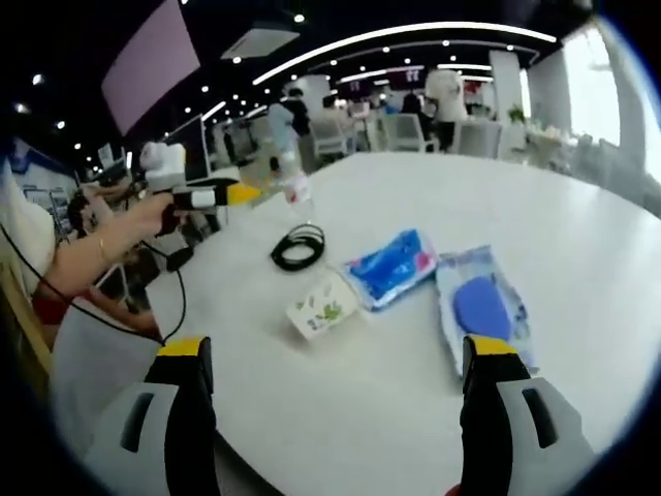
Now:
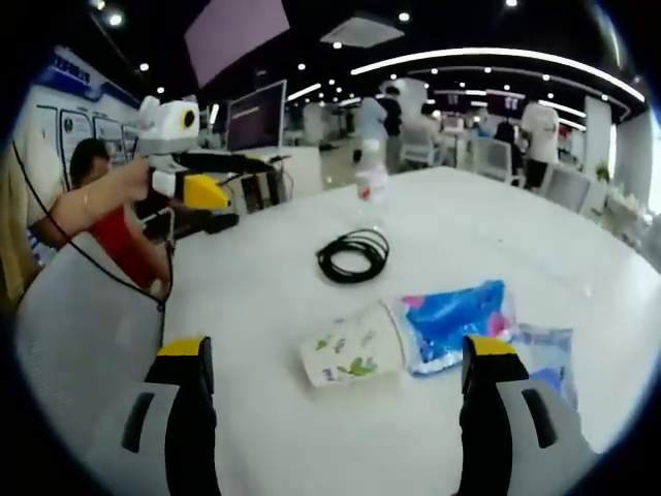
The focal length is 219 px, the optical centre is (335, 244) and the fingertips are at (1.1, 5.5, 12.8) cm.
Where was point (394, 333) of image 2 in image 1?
[346, 286]
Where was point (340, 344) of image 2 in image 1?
[311, 300]
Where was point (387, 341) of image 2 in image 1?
[343, 292]
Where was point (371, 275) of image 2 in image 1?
[316, 257]
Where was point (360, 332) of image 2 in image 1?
[322, 287]
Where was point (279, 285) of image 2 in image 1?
[249, 287]
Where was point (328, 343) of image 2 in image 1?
[304, 302]
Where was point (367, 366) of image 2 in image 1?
[334, 308]
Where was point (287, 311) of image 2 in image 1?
[263, 302]
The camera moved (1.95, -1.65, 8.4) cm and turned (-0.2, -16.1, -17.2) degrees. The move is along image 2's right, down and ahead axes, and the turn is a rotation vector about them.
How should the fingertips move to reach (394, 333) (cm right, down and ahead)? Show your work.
In image 1: (346, 286)
Lens distortion: too large to triangulate
Estimated depth ≈ 15.6 cm
Right of the camera ≈ 4.6 cm
Down from the camera ≈ 7.0 cm
Offset = (right, down, depth) - fingertips = (4.6, 7.0, 15.6) - (1.1, 5.5, 12.8) = (3.5, 1.5, 2.8) cm
Would closing now pinch that exact spot? no
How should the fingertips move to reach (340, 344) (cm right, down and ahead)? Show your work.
In image 1: (311, 300)
Lens distortion: too large to triangulate
Estimated depth ≈ 15.8 cm
Right of the camera ≈ 0.4 cm
Down from the camera ≈ 7.8 cm
Offset = (right, down, depth) - fingertips = (0.4, 7.8, 15.8) - (1.1, 5.5, 12.8) = (-0.7, 2.3, 3.0) cm
Would closing now pinch that exact spot? no
